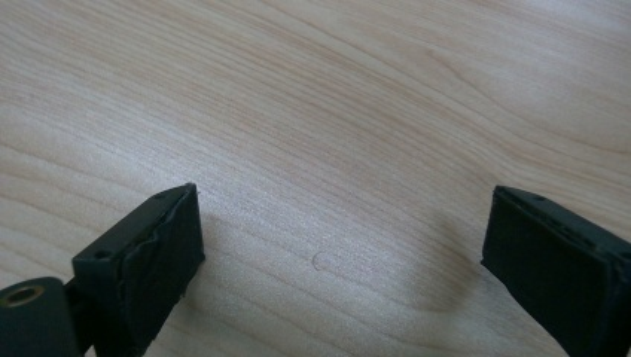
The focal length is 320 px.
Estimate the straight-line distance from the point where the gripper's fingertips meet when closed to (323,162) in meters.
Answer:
0.013

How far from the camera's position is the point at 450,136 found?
0.404ft

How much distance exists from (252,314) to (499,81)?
13.2 centimetres

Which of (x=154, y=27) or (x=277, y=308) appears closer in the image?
(x=277, y=308)

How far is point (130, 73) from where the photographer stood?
119 mm

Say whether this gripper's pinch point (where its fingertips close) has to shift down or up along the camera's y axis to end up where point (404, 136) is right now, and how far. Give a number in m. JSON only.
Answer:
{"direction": "up", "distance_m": 0.022}

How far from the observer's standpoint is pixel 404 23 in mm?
141

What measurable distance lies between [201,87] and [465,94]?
103 millimetres

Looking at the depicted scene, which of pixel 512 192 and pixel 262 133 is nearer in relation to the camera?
pixel 512 192

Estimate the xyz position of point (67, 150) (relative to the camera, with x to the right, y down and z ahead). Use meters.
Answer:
(-0.082, -0.009, 0.106)

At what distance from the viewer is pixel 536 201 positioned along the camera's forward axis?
7.7 cm

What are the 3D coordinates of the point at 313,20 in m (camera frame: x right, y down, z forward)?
(-0.001, -0.067, 0.136)

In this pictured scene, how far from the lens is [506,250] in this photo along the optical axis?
0.082 m

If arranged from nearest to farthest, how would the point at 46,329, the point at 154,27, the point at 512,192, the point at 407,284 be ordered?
1. the point at 46,329
2. the point at 512,192
3. the point at 407,284
4. the point at 154,27

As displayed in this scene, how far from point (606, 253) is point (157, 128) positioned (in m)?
0.124

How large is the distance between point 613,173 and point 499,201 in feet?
0.263

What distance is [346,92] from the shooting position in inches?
4.92

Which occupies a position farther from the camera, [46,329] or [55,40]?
[55,40]

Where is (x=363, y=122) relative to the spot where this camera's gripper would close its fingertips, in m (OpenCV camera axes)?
(0.009, -0.027, 0.009)

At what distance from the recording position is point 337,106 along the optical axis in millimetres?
123

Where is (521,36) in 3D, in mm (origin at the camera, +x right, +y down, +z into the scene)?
(93, -64, 145)

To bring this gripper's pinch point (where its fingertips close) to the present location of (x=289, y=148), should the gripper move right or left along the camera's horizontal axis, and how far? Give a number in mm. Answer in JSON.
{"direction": "left", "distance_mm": 18}

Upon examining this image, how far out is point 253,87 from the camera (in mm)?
122

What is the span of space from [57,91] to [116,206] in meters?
0.050

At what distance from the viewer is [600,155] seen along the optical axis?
127 mm

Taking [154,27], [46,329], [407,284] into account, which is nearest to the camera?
[46,329]

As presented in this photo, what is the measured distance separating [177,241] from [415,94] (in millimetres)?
102
